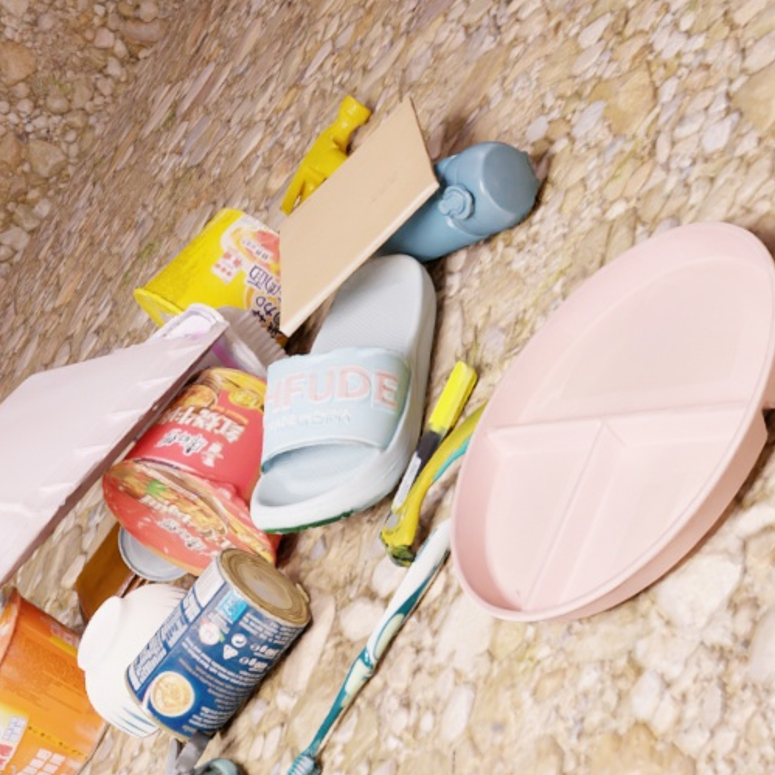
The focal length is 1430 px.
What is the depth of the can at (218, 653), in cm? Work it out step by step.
Opposite edges: (281, 570), (157, 723)
Actual size parallel to the image plane ~ 12.9 cm
Apparent size = sqrt((281 - 157)**2 + (723 - 570)**2) = 197 px
Depth = focal length * actual size / apparent size = 1430 * 12.9 / 197 = 93.6 cm
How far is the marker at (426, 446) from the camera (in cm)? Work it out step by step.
Opposite edges: (470, 364), (392, 515)
Actual size parallel to the image plane ~ 10.7 cm
Apparent size = sqrt((470 - 392)**2 + (515 - 364)**2) = 170 px
Depth = focal length * actual size / apparent size = 1430 * 10.7 / 170 = 90.0 cm
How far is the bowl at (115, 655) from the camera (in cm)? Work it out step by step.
Opposite edges: (158, 584), (132, 736)
Actual size parallel to the image plane ~ 11.6 cm
Apparent size = sqrt((158 - 132)**2 + (736 - 584)**2) = 154 px
Depth = focal length * actual size / apparent size = 1430 * 11.6 / 154 = 107.7 cm
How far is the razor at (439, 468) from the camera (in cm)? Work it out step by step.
Opposite edges: (479, 406), (393, 561)
Actual size parallel to the image plane ~ 10.5 cm
Apparent size = sqrt((479 - 393)**2 + (561 - 406)**2) = 177 px
Depth = focal length * actual size / apparent size = 1430 * 10.5 / 177 = 84.8 cm
